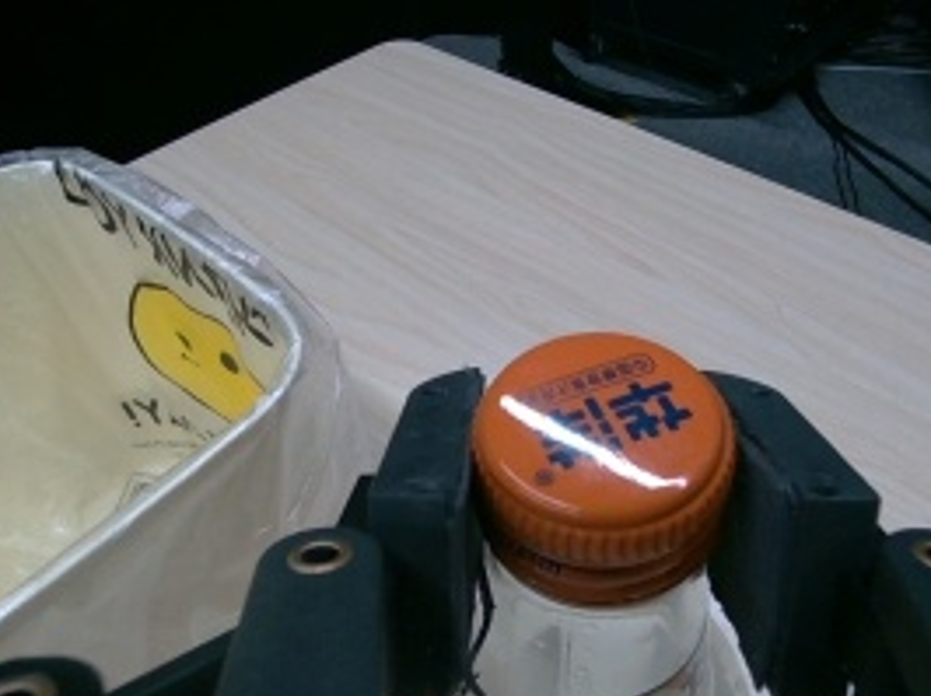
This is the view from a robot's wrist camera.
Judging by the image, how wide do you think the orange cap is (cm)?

About 2.7 cm.

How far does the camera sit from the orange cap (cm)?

About 8.2 cm.

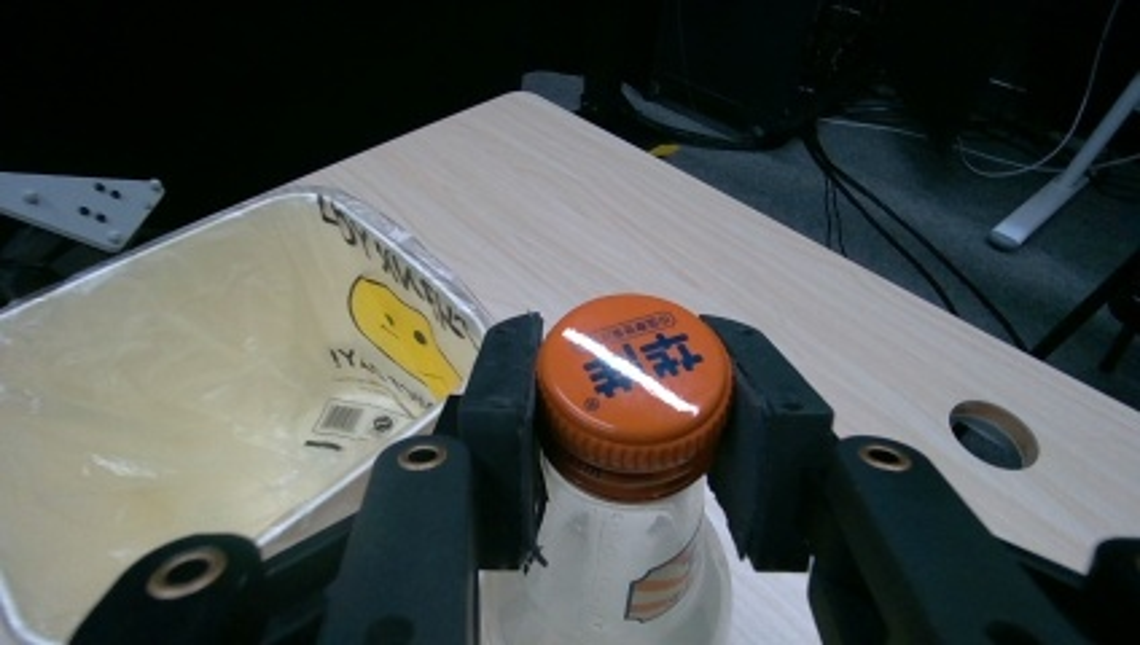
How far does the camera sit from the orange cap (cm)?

About 8.2 cm.

